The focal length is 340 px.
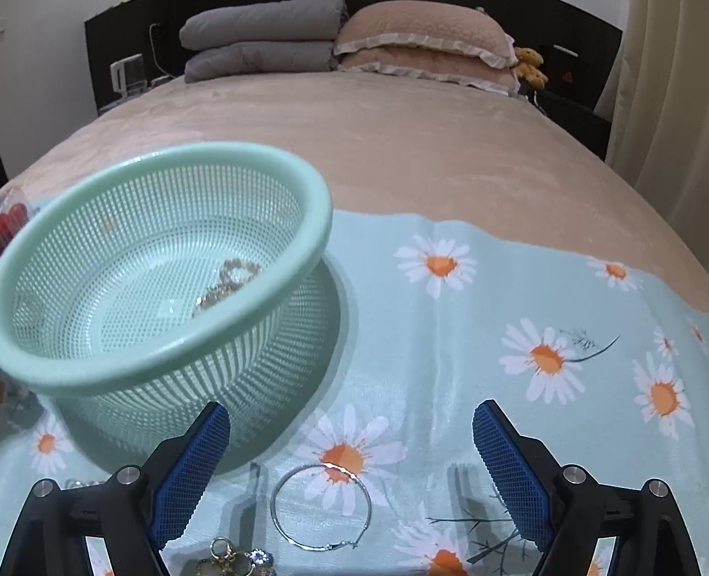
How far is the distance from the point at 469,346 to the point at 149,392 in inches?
6.58

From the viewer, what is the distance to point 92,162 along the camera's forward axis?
0.43m

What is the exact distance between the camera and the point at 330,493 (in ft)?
0.44

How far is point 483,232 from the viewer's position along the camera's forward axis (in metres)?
0.27

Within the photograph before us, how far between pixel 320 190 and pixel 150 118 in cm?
74.3

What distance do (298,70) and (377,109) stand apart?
719 mm

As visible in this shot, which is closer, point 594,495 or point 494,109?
point 594,495

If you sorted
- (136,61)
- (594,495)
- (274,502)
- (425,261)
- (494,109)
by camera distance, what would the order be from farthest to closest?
(136,61), (494,109), (425,261), (274,502), (594,495)

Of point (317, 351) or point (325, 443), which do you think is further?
point (317, 351)

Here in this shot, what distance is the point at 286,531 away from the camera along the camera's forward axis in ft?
0.39

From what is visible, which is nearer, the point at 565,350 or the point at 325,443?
the point at 325,443

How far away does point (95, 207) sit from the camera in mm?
196

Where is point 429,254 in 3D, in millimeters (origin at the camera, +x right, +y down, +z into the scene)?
(54, -25, 240)

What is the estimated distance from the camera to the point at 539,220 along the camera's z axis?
1.002ft

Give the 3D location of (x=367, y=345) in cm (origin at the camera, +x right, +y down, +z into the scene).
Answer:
(0.7, 3.2, 18.9)

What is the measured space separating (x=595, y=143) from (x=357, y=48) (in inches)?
43.43

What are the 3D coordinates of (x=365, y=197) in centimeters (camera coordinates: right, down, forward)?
(1.1, -8.3, 30.6)

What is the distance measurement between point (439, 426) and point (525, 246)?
185mm

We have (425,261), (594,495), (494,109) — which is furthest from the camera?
(494,109)

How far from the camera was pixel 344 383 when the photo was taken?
17.3 centimetres

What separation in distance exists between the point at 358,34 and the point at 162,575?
140.4 centimetres

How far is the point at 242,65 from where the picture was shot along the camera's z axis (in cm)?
104.1

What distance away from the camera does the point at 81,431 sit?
13.5cm
